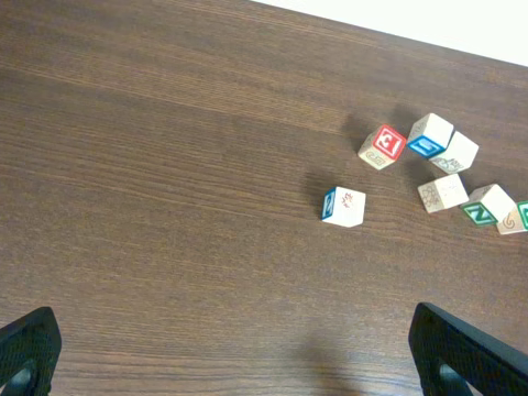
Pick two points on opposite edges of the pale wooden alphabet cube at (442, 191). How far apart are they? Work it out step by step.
True span: about 2.9 cm
Endpoints: (438, 180), (448, 206)
Apparent span = sqrt((448 - 438)^2 + (206 - 180)^2) = 28 px
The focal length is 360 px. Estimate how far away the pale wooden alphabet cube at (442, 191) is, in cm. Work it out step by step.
Depth = focal length * true span / apparent span = 360 * 2.9 / 28 = 37.3 cm
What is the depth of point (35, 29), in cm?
36.5
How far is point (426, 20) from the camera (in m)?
0.412
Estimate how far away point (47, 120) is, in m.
0.345
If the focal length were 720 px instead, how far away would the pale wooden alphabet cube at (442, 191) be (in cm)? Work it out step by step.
Depth = focal length * true span / apparent span = 720 * 2.9 / 28 = 74.6 cm
